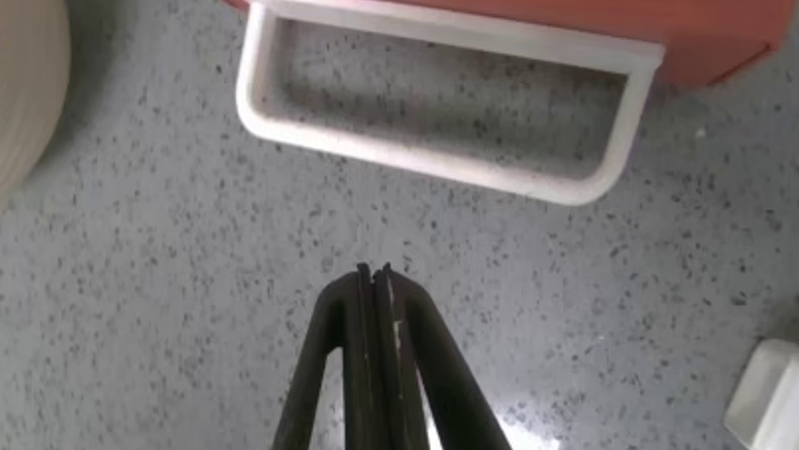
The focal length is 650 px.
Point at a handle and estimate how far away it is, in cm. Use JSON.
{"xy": [504, 36], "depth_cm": 21.4}
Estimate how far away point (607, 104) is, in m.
0.26
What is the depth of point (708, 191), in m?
0.25
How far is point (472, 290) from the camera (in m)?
0.28
